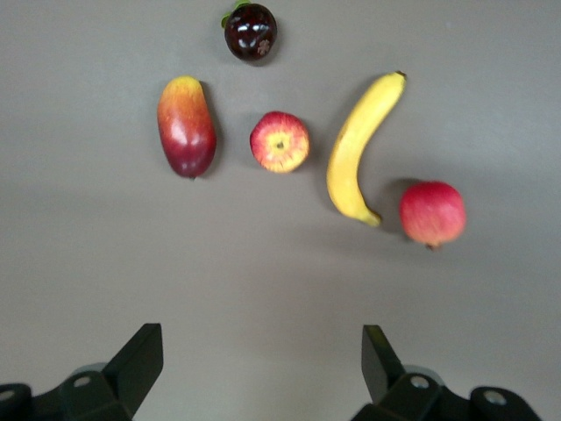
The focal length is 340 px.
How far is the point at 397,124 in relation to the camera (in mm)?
437

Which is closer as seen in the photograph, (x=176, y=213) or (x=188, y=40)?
(x=188, y=40)

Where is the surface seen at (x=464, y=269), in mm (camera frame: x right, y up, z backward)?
(255, -78, -477)

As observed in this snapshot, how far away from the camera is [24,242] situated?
0.501 metres

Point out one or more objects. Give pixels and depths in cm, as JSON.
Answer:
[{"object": "apple", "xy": [279, 140], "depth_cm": 38.7}, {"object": "banana", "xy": [356, 153], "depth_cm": 41.2}]

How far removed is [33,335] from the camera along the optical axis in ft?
1.767

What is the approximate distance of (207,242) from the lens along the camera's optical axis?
0.488 m

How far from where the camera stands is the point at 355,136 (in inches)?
15.91

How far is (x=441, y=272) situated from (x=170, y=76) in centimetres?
45.4

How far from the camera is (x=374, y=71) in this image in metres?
0.423

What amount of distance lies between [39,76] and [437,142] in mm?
529

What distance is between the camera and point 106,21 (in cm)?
42.3

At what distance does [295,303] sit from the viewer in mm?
503

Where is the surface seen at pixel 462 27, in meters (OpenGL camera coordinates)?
(0.216, 0.225, -0.406)

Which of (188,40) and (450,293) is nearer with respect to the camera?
(188,40)

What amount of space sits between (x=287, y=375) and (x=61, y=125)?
0.490 meters

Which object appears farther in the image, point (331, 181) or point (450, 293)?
point (450, 293)

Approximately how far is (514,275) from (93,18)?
25.87 inches
